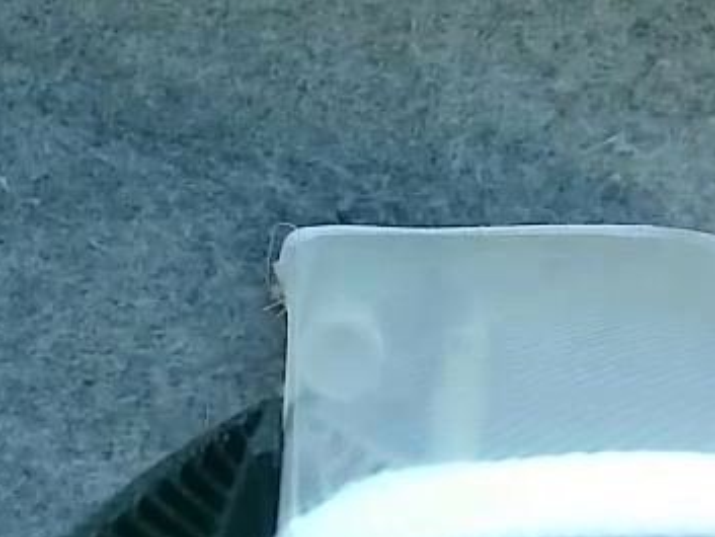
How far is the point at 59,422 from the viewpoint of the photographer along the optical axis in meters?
0.26

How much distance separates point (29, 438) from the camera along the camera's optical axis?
26.2 centimetres

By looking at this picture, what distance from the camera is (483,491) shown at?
0.10 metres

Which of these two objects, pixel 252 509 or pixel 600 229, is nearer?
pixel 252 509

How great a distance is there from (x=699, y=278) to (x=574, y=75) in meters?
0.08

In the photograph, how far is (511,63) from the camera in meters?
0.30

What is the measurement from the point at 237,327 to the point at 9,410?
7.1 centimetres

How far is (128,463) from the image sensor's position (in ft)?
0.86

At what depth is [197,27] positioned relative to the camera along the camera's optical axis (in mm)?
299

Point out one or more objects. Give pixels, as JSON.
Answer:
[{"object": "pouch", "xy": [576, 390]}]

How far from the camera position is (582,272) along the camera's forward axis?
25.6 cm

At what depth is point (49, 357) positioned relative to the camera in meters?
0.27

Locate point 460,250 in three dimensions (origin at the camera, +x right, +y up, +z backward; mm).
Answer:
(31, 5, -273)

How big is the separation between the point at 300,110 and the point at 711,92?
132 millimetres

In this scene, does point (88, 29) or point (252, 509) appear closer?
point (252, 509)

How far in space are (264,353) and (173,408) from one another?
0.103 feet

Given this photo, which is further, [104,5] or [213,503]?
[104,5]

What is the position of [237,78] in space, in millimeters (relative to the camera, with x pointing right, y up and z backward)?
(-39, 61, -295)
